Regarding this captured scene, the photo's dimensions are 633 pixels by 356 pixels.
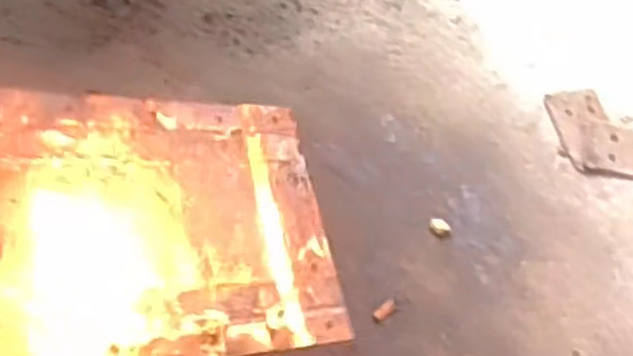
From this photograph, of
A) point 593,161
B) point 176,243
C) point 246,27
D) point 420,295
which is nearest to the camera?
point 176,243

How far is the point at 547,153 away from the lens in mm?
1136

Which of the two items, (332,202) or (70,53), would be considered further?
(70,53)

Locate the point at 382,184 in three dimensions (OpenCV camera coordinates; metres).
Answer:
(0.089, 0.008, 1.093)

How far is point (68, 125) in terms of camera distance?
44.9 centimetres

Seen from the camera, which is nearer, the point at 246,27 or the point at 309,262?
the point at 309,262

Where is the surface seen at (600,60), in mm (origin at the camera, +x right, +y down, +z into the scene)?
(417, -174, 1220)

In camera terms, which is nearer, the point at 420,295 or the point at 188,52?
the point at 420,295

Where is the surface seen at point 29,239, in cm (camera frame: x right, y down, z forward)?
(-15.1, 3.2, 41.3)

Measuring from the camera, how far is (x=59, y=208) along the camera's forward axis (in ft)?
1.409

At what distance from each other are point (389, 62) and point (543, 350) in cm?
47.7

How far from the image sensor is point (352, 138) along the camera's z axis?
1.137 m

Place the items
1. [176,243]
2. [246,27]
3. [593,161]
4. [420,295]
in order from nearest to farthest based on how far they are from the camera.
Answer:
[176,243] → [420,295] → [593,161] → [246,27]

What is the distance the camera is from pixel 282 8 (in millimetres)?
1270

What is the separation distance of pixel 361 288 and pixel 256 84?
1.202ft

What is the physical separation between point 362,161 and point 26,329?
75.7cm

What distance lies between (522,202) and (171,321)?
74.7 cm

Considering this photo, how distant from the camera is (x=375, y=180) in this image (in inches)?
43.13

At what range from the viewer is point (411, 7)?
1.281 metres

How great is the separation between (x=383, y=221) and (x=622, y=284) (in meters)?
0.305

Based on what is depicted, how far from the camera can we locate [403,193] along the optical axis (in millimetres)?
1091

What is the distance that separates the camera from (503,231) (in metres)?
1.068

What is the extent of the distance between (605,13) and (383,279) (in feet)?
1.886
